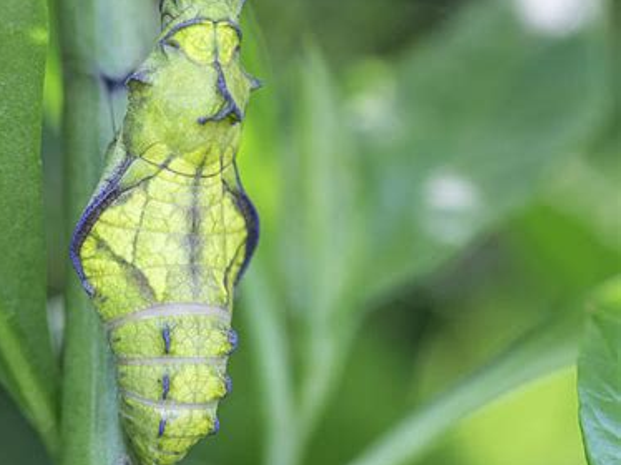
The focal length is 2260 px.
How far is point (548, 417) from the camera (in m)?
0.179
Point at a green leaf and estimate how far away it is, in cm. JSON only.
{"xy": [479, 115], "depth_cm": 17.8}
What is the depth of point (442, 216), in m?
0.168
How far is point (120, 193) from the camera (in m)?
0.117
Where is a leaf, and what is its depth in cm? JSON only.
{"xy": [319, 225], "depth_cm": 15.3}
